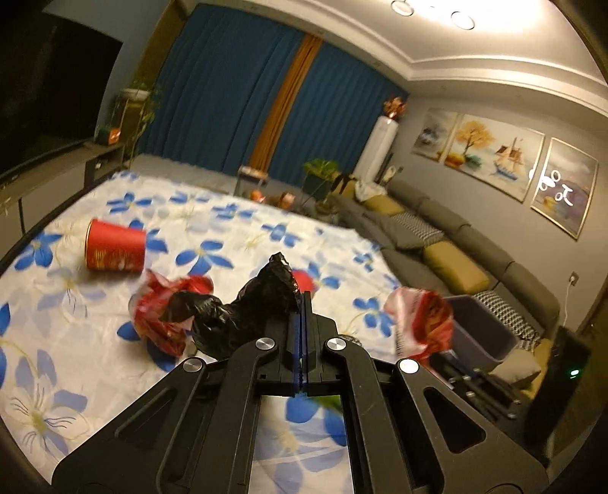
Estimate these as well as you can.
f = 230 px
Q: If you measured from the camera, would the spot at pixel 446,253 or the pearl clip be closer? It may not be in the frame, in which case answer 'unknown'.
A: unknown
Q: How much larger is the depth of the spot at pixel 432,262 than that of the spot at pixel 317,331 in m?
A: About 1.66m.
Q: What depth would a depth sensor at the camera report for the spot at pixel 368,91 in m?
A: About 2.92m.
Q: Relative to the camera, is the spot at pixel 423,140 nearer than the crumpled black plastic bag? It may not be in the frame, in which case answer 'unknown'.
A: No.
